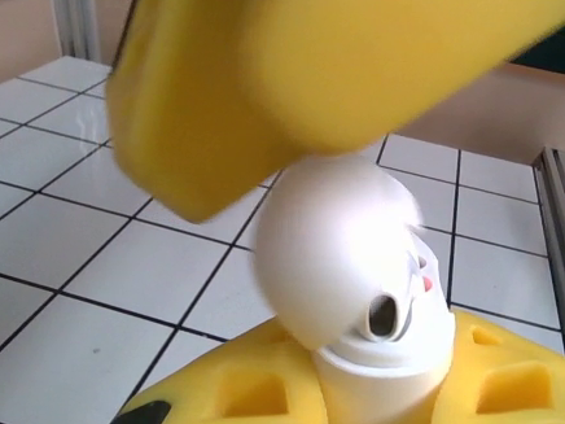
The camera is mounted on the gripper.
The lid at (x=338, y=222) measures 1.0 inches across.
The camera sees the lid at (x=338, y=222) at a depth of 2.5 inches.
